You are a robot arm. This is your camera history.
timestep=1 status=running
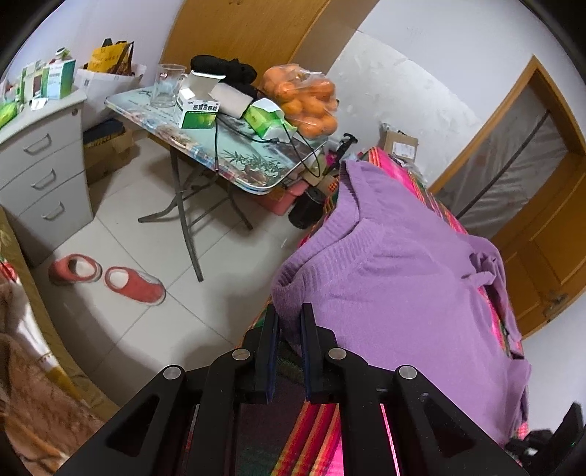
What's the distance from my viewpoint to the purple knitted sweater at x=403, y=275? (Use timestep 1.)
~18.8 cm.
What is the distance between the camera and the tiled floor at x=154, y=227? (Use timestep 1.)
~86.7 cm.
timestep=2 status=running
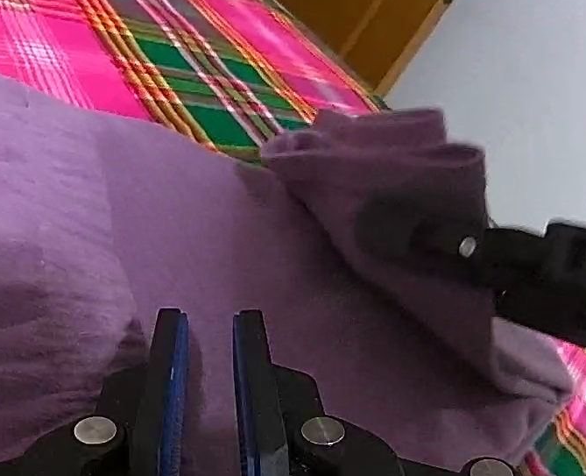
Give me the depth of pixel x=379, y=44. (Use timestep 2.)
~110.3 cm.
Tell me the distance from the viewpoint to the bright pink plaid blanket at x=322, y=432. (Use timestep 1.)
~9.3 cm.
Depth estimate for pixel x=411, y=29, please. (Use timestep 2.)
~104.4 cm.
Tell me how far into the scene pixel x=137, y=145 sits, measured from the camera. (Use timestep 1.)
~108.4 cm.
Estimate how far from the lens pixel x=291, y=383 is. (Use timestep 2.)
~10.2 cm.
